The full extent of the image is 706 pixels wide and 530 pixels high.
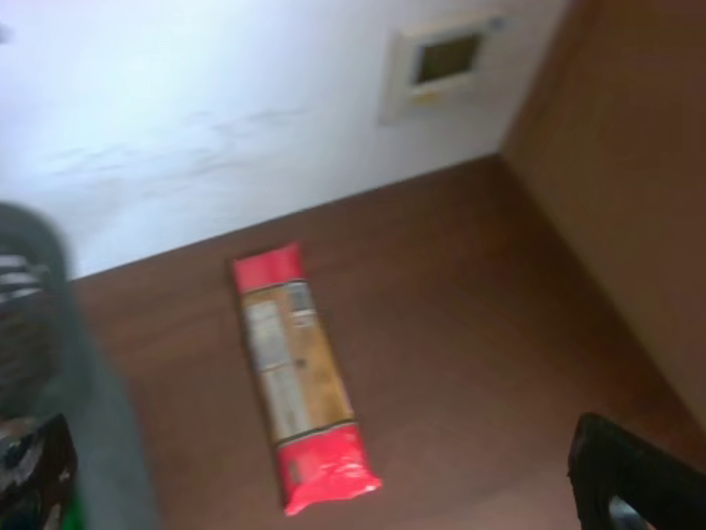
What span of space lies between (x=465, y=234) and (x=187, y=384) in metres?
0.421

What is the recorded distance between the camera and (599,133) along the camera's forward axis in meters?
0.590

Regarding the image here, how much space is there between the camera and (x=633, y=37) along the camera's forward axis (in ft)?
1.678

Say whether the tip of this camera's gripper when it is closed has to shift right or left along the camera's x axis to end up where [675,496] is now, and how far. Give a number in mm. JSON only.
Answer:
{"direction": "right", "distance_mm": 51}

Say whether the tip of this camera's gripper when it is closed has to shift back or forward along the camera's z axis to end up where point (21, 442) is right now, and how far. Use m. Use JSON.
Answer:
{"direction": "back", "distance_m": 0.020}

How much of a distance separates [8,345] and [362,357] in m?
0.378

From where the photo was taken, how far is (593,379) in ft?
1.961

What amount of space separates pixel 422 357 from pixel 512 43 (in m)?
0.391

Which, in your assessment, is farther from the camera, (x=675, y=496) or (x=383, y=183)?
(x=383, y=183)

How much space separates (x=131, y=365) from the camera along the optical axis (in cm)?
55.1

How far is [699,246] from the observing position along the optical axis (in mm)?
518

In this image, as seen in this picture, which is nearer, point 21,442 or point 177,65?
point 21,442

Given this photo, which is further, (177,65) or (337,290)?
(337,290)

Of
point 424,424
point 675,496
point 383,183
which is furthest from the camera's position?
point 383,183

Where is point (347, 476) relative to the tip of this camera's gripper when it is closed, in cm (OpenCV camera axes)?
(0.0, 18.4, 39.9)

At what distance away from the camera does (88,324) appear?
0.571m

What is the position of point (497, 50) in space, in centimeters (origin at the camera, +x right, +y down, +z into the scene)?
(17.1, -25.5, 57.4)

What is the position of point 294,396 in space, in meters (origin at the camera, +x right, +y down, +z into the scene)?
(-0.065, 0.145, 0.523)

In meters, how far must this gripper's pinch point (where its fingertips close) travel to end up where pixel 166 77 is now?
0.417

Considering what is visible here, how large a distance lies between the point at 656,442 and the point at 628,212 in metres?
0.268

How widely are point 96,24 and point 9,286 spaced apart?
0.730ft

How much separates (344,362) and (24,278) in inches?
13.63

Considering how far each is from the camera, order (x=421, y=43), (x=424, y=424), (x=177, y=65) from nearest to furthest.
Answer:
(x=177, y=65) → (x=421, y=43) → (x=424, y=424)

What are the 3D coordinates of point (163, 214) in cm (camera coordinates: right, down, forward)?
(-23.1, -6.2, 56.9)

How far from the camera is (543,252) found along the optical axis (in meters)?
0.684

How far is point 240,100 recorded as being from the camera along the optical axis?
0.477 m

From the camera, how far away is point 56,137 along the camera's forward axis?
420 millimetres
